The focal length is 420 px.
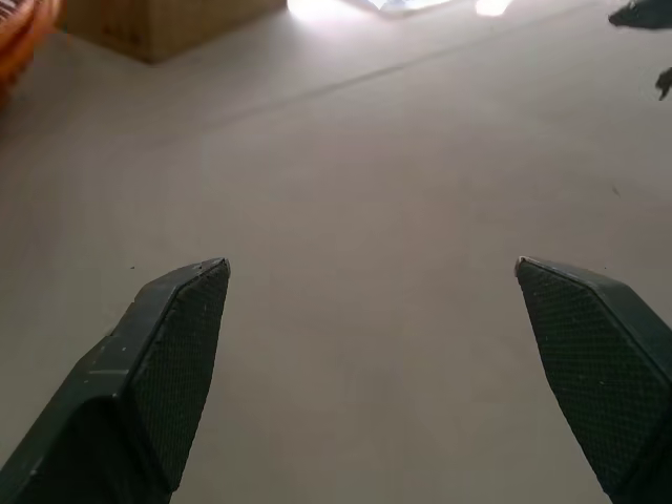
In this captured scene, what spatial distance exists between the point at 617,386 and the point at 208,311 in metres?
0.075

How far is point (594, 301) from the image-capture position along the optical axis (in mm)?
71

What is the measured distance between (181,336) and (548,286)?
0.244ft

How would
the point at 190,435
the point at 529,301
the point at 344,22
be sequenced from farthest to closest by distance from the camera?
1. the point at 344,22
2. the point at 529,301
3. the point at 190,435

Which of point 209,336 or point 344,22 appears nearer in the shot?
point 209,336

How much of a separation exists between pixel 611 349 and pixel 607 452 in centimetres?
1.8

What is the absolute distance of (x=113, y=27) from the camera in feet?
1.104

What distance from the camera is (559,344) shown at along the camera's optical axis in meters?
0.084

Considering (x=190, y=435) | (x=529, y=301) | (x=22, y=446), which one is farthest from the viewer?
(x=529, y=301)

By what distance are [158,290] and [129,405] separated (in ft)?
0.075

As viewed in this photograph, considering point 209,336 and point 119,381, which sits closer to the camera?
point 119,381

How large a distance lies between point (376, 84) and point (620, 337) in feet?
1.141

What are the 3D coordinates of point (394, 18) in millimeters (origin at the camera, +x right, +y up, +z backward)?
(70, 286, -501)

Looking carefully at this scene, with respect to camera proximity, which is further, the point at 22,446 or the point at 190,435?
the point at 190,435

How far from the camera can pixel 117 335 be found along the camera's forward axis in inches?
2.50

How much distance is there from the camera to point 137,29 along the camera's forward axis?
0.328 m

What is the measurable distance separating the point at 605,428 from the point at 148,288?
83 mm

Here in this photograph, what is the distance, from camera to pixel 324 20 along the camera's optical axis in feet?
1.560

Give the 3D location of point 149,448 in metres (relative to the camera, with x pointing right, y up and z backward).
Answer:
(-0.028, -0.029, -0.060)

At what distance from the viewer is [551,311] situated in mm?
87

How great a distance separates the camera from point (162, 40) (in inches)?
13.16

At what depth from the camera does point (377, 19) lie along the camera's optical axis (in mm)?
493

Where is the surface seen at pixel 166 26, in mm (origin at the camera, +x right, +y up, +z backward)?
(-136, 181, -327)
